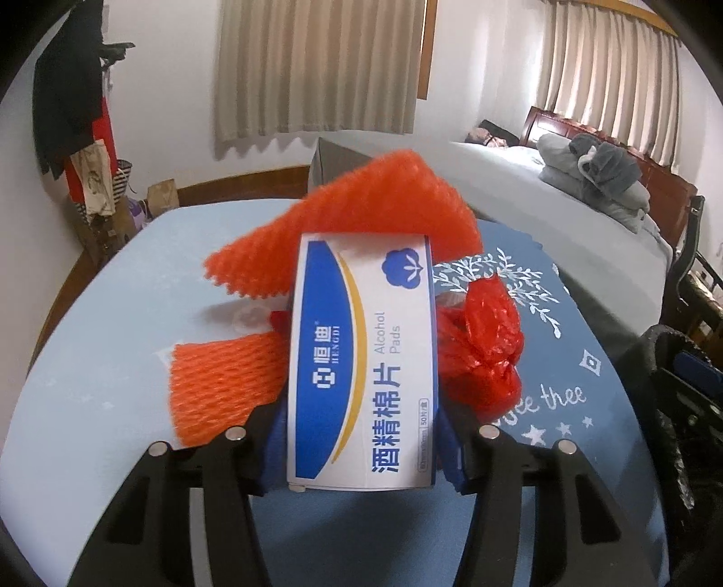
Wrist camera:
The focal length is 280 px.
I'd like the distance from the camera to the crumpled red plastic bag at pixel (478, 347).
approx. 11.8 cm
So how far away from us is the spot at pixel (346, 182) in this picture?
approx. 9.9 cm
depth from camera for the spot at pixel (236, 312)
approx. 20.4 cm
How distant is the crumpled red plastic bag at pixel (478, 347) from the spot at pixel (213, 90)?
approx. 203.4 cm
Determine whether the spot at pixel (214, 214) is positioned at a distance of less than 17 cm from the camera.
nope
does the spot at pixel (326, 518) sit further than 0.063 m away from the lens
yep
